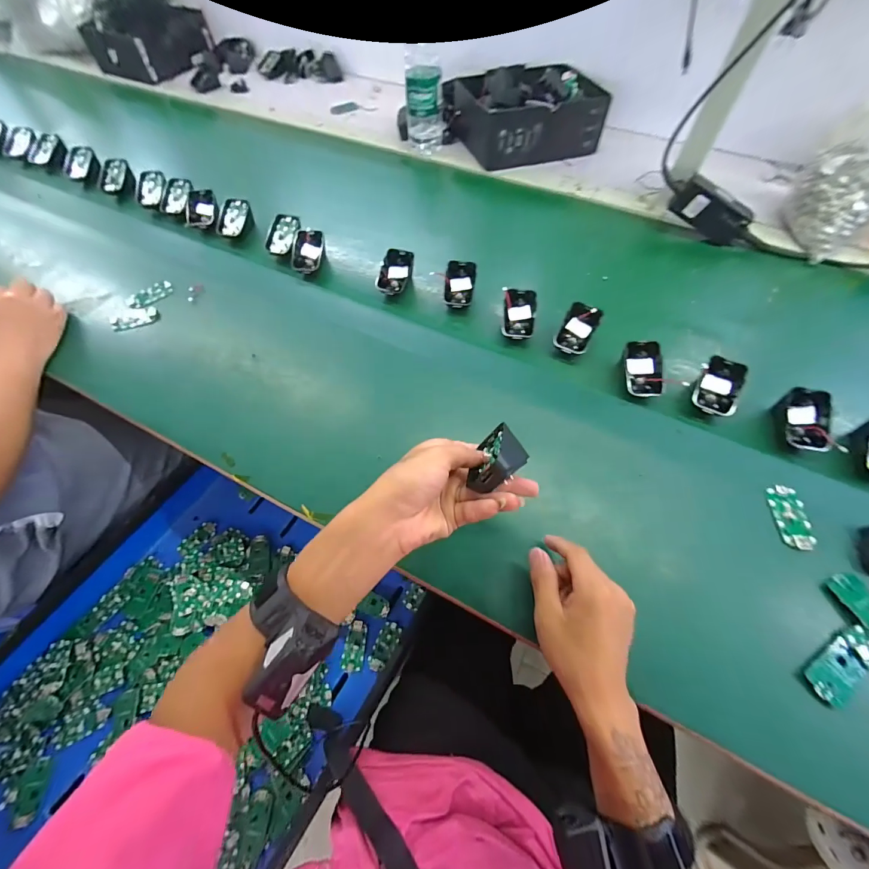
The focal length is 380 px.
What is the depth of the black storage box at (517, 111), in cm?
72.8
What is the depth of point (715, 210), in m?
0.565
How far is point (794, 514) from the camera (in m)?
0.383
